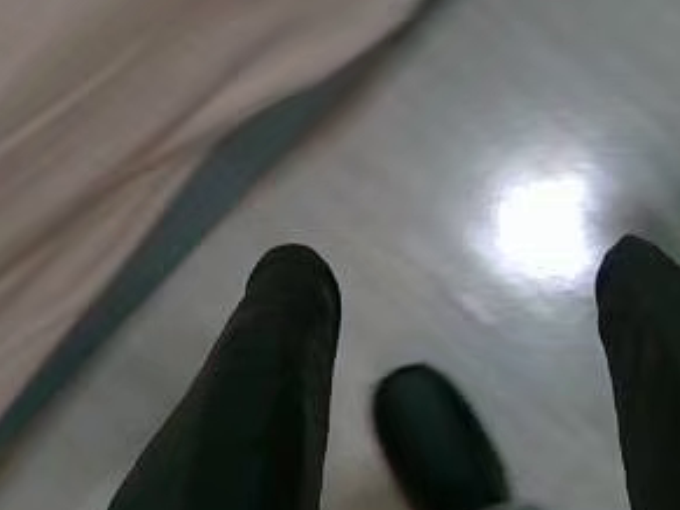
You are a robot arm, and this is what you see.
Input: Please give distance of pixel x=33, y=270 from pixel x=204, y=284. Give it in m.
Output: It's about 0.317 m.
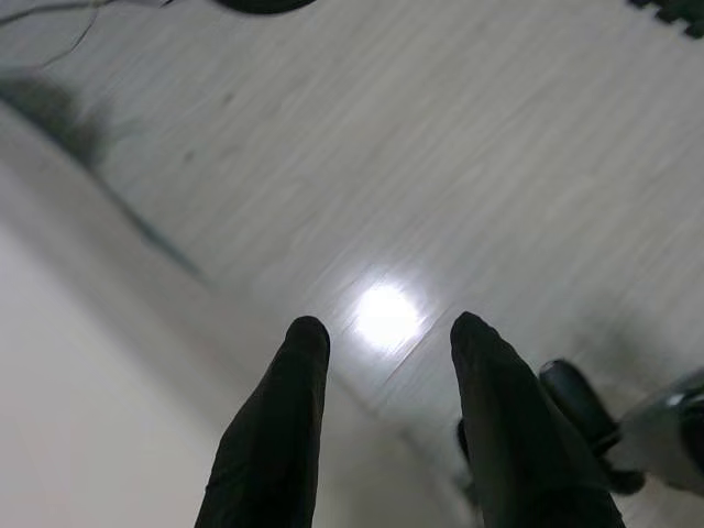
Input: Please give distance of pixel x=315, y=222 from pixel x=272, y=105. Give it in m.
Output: It's about 0.244 m.
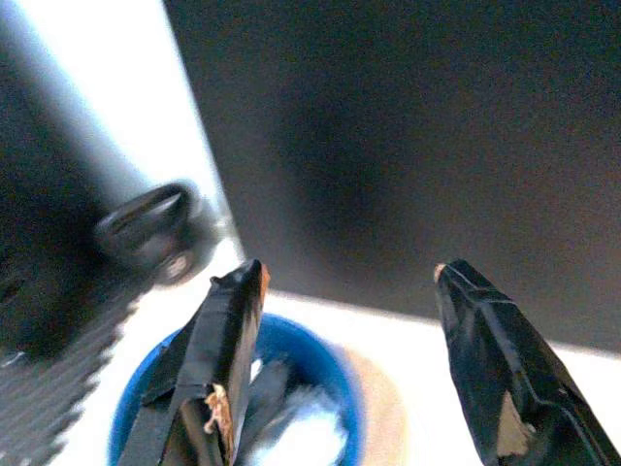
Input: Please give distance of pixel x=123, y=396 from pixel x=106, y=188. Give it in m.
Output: It's about 0.577 m.
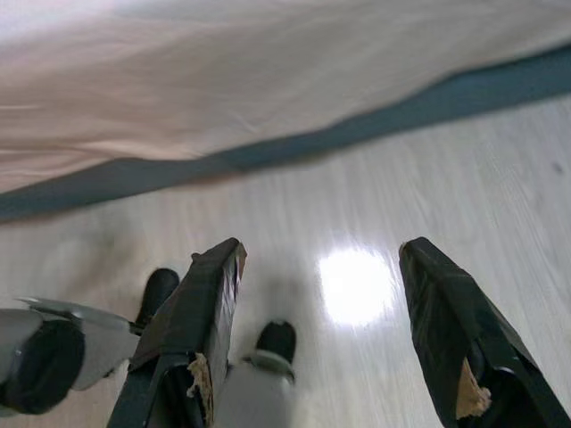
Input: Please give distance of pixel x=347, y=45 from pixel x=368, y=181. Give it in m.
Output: It's about 0.355 m.
